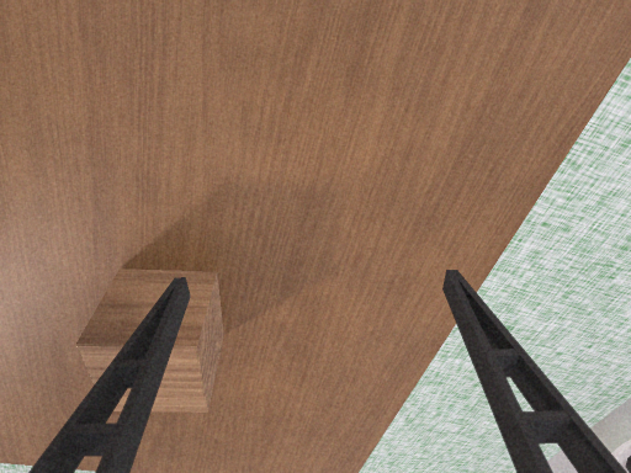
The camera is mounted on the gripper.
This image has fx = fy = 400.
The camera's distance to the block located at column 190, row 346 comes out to 186 mm.
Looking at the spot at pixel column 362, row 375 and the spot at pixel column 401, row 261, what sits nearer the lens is the spot at pixel column 401, row 261.
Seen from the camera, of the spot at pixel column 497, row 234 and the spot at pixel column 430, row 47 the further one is the spot at pixel column 497, row 234.
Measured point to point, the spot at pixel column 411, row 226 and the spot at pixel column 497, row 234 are 49 mm apart.
